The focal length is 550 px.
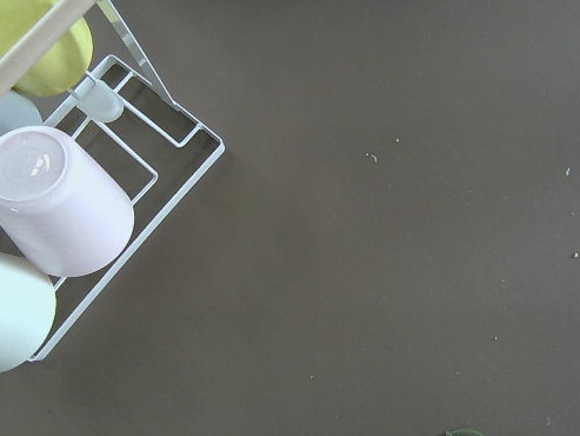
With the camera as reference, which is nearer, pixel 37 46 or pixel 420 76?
pixel 37 46

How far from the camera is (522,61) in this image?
477mm

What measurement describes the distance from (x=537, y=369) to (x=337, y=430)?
0.536 feet

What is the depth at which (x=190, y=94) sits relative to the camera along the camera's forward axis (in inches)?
18.87

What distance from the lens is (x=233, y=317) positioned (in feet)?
1.44

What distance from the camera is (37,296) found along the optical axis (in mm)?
346

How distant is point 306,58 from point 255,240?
0.555ft

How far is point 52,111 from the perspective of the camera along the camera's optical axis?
0.48 metres

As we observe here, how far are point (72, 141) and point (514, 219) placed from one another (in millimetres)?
341

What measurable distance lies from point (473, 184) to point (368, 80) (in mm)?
128

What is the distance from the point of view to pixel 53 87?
39.1 centimetres

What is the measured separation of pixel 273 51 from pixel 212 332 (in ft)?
0.81

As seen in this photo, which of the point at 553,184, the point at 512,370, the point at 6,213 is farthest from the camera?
the point at 553,184

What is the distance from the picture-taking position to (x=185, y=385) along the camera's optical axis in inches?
16.93

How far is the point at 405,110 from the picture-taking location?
47.1cm

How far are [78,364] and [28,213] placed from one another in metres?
0.18

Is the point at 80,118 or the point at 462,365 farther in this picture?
the point at 80,118

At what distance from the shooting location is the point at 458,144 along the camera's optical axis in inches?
18.25

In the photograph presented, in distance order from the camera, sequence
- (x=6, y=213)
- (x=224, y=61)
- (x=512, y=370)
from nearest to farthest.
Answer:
1. (x=6, y=213)
2. (x=512, y=370)
3. (x=224, y=61)

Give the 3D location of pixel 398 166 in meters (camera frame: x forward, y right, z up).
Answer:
(0.461, 0.092, 0.044)

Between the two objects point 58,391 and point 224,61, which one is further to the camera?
point 224,61

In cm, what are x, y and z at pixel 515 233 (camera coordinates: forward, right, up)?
(44.7, 18.7, -1.3)

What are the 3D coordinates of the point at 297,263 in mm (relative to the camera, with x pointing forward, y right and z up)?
(447, 6, -37)
